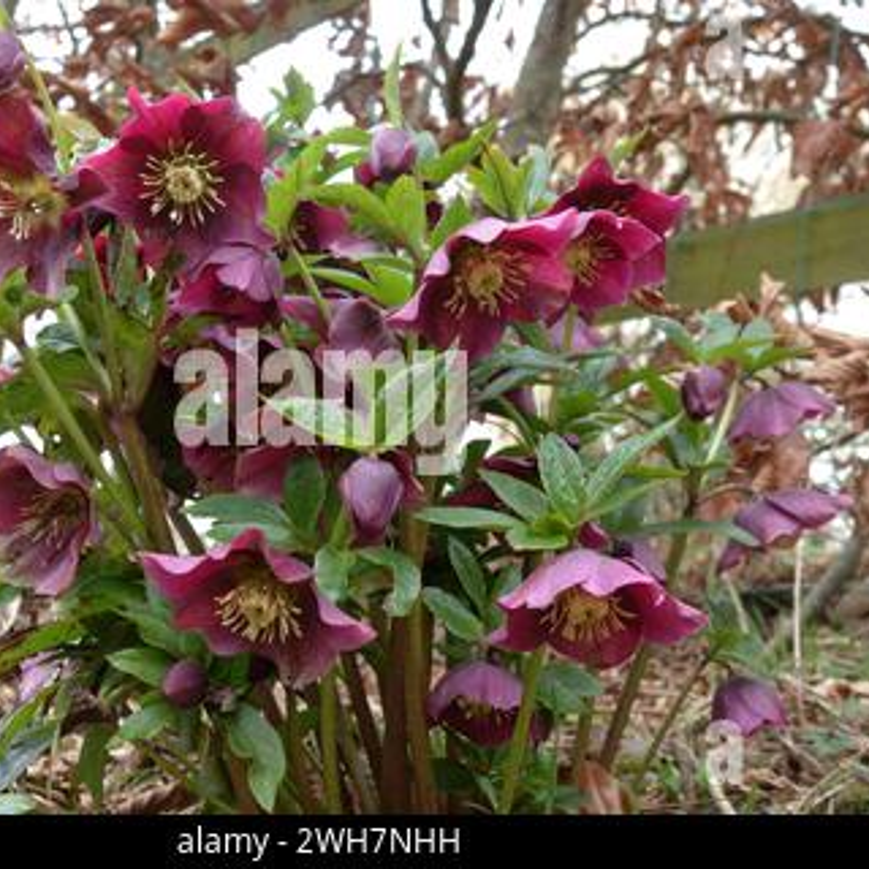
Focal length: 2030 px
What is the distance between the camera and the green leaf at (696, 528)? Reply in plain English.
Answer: It's 66.1 cm away.
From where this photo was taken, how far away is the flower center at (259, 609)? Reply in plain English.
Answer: I'd estimate 58.4 cm.
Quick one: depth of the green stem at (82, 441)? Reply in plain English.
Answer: The depth is 61.6 cm.
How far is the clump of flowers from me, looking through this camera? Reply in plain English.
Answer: About 60.8 cm.
